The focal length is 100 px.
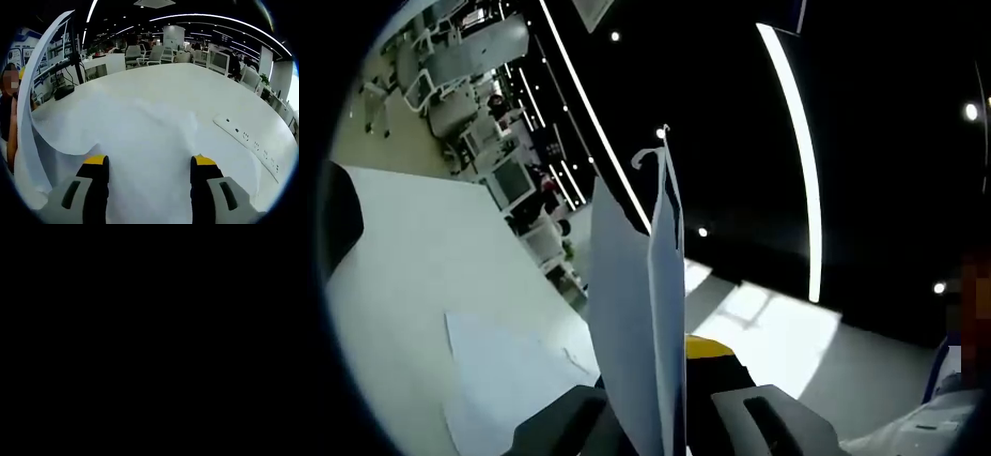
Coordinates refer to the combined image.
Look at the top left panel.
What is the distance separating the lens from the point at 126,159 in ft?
0.398

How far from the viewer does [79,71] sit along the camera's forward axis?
530mm

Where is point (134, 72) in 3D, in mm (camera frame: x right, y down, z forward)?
(-72, -188, 427)

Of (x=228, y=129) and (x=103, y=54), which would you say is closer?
(x=228, y=129)

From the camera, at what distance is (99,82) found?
360 mm

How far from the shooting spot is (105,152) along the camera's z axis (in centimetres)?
12.8

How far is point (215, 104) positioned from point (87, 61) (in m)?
1.996

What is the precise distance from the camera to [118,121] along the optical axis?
0.180 m

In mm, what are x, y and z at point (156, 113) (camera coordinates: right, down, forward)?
(13, 1, 198)

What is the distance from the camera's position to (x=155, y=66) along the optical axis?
1.721ft

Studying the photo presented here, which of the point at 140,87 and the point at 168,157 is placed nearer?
the point at 168,157

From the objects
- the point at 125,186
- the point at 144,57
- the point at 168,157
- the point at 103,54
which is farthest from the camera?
the point at 144,57

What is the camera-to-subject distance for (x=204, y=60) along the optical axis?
8.253ft

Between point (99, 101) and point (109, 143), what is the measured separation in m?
0.142

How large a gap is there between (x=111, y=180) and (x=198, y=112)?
0.678 feet

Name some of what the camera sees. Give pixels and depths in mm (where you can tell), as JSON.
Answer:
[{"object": "white table", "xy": [186, 89], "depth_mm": 293}, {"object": "power strip", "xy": [243, 140]}]

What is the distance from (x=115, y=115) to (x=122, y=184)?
136 millimetres

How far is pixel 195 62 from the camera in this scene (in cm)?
272.1
